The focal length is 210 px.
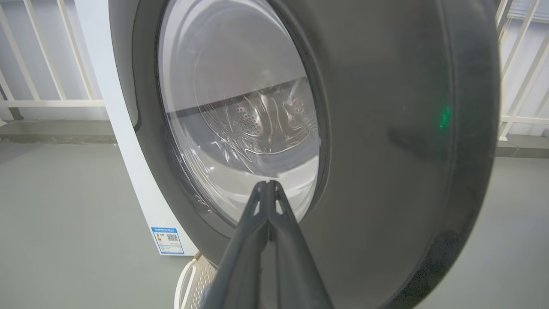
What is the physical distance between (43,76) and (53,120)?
1.136 feet

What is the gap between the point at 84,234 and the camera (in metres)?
0.647

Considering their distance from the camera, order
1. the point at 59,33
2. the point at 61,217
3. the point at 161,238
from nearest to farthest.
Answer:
the point at 161,238, the point at 61,217, the point at 59,33

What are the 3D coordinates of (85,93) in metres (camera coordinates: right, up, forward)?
(-1.045, 0.316, 1.138)

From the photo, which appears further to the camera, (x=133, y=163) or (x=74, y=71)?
(x=74, y=71)

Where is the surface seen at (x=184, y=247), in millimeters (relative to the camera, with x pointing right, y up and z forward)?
(-235, -254, 552)

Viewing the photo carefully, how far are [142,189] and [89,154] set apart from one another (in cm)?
94.6

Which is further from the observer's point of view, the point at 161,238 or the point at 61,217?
the point at 61,217

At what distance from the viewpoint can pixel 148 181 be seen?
452 mm

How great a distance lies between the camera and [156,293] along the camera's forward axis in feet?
1.656

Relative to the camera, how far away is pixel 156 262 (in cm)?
57.7

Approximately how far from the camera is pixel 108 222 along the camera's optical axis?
69.6cm

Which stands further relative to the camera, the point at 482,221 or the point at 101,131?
the point at 101,131

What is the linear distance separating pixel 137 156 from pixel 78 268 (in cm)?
41.8

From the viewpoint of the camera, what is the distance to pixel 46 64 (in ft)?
3.371

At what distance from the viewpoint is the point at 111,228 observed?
673 millimetres

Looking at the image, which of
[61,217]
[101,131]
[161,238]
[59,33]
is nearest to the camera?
[161,238]

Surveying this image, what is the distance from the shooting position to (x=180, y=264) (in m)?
0.574

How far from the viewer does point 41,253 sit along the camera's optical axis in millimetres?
580

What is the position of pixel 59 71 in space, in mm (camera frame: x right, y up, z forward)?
(-1134, 422, 1062)

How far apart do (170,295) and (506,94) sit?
182.0 cm

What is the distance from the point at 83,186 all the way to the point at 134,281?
586mm

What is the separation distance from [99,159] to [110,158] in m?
0.049
